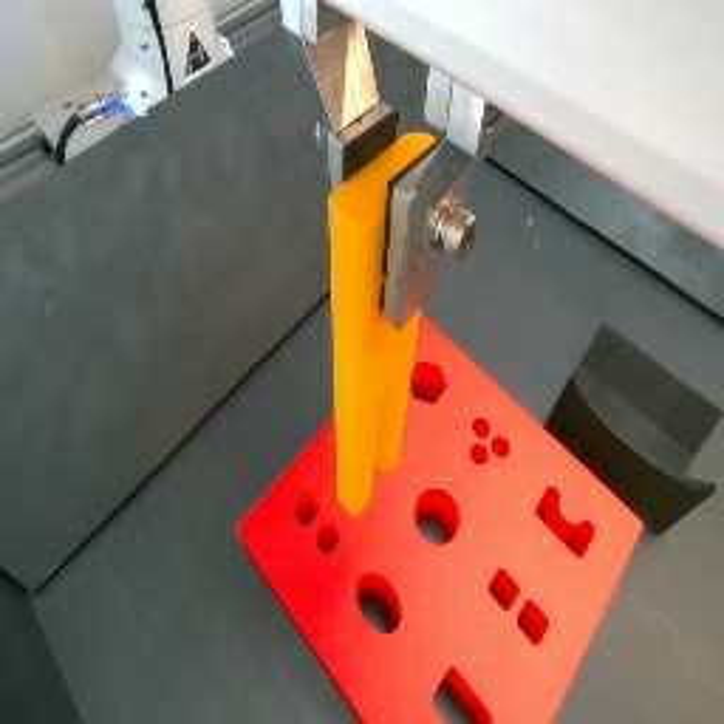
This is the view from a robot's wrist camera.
Q1. The red block located at (425, 552) to the point at (315, 465), how far (centimeters)?
A1. roughly 10.4 centimeters

Q2. Find the distance between the point at (284, 521) and the camera. Use centimeters.
A2. roughly 35.1 centimeters

Q3. How far away from the viewer does the red block located at (425, 552) sit (centimeters)?
A3. roughly 33.9 centimeters

Q4. What is the distance between the camera and the point at (439, 284) (centimeters)?
A4. roughly 52.4 centimeters

Q5. How far is the point at (453, 371) away from the point at (637, 281) (centimeters)?
A5. roughly 28.2 centimeters

Q6. The point at (637, 281) vs the point at (315, 465): is the first one nearer the camera?
A6. no

Q7. How far back from the lens is the point at (162, 173) (centimeters)?
A7. roughly 40.2 centimeters

Q8. If I'm looking through this camera, how far away is the point at (586, 253) (centimeters)?
A8. roughly 54.4 centimeters

